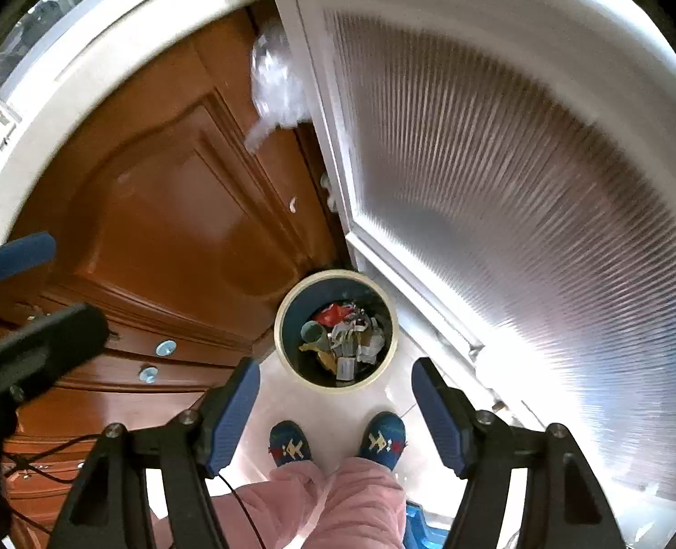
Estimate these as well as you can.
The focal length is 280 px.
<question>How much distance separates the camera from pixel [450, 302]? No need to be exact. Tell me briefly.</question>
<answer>The distance between the lens and pixel [450, 302] is 0.29 meters.</answer>
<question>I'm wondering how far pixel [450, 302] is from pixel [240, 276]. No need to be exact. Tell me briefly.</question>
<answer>The distance separating pixel [240, 276] and pixel [450, 302] is roughly 0.30 meters.</answer>
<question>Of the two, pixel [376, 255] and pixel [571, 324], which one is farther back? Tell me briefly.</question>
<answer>Between pixel [376, 255] and pixel [571, 324], the more distant from the lens is pixel [376, 255].</answer>
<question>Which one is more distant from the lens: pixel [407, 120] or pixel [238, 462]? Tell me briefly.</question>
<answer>Of pixel [407, 120] and pixel [238, 462], the more remote from the camera is pixel [238, 462].</answer>
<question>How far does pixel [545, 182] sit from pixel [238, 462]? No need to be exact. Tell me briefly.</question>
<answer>The vector from pixel [238, 462] to pixel [545, 182] has a length of 0.90 meters.</answer>
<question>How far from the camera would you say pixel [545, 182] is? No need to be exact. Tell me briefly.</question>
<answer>Pixel [545, 182] appears at a camera distance of 0.10 meters.</answer>
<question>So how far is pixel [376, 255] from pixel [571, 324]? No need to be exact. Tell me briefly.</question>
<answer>Measured in 3D, the distance from pixel [376, 255] to pixel [571, 324] is 0.26 meters.</answer>
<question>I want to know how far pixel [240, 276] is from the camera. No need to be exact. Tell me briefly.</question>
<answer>Along the camera's viewing axis, pixel [240, 276] is 0.40 meters out.</answer>
